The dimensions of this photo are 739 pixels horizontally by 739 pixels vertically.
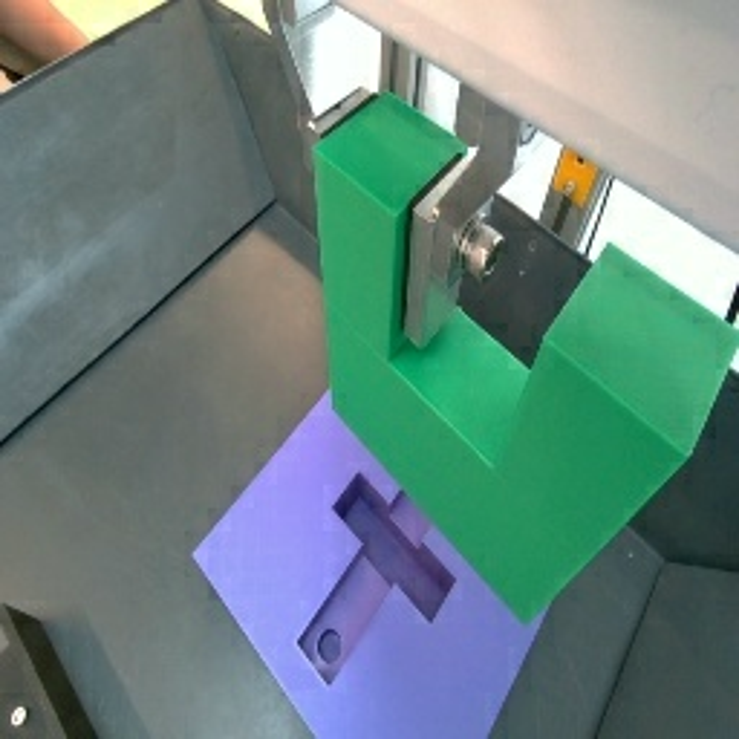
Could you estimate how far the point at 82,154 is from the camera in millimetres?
478

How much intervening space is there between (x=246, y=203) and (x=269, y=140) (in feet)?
0.232

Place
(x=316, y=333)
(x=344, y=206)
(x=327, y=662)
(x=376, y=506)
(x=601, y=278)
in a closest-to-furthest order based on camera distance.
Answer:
1. (x=601, y=278)
2. (x=344, y=206)
3. (x=327, y=662)
4. (x=376, y=506)
5. (x=316, y=333)

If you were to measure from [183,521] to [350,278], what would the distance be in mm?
353

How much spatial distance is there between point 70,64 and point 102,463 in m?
0.308

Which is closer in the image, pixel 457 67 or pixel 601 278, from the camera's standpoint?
pixel 457 67

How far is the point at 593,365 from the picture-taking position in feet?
0.304

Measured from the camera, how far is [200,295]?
0.537 meters

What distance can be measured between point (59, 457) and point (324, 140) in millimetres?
453

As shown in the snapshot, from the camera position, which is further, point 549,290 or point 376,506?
point 376,506

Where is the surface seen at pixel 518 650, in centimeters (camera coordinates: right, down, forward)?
(11.6, 15.7, 33.2)

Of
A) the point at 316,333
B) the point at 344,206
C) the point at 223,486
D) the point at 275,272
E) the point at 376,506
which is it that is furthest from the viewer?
the point at 275,272

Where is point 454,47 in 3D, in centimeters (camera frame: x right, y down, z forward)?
(1.6, -4.1, 7.5)

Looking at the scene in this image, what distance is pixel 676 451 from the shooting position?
8.5 cm

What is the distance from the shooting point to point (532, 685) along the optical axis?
1.221 ft

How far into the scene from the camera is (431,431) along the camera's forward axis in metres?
0.151

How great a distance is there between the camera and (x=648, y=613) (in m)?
0.386

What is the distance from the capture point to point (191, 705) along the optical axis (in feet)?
1.189

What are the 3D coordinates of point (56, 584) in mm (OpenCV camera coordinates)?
(-273, 145, 400)

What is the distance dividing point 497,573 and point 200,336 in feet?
1.402

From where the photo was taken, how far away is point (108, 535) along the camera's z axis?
1.374 feet

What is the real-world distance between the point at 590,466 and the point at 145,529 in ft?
1.374
